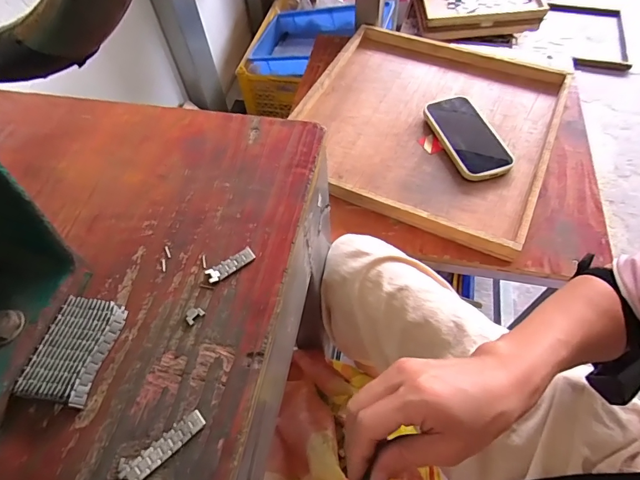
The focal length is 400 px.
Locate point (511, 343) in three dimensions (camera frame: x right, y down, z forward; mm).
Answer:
(142, 77, 296)

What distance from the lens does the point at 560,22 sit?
1.516 m

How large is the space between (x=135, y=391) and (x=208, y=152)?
0.210 meters

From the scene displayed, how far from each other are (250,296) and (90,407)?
0.401ft

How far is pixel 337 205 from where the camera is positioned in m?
0.600

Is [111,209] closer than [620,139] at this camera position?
Yes

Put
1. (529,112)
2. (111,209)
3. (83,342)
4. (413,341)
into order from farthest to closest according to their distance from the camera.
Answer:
(529,112), (413,341), (111,209), (83,342)

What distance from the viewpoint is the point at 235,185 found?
0.349 m

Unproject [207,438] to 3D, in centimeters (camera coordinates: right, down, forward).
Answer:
(-6.9, 12.1, 24.4)

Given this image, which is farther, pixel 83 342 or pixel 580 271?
pixel 580 271

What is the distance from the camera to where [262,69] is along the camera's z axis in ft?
3.648

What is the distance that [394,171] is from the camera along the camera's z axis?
0.619m

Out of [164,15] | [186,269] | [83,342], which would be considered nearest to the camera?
[83,342]

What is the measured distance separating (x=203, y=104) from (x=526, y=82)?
2.579 feet

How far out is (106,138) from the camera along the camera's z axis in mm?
388

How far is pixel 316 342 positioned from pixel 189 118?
418 mm

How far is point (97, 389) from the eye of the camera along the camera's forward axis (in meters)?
0.262

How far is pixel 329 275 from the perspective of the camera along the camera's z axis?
19.61 inches

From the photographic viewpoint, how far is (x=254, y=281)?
29.7cm

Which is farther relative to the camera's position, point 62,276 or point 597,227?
point 597,227

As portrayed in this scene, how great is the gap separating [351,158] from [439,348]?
0.331 metres

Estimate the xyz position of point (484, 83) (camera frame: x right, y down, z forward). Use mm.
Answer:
(296, -282, 719)

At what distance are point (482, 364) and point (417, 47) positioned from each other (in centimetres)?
68.1
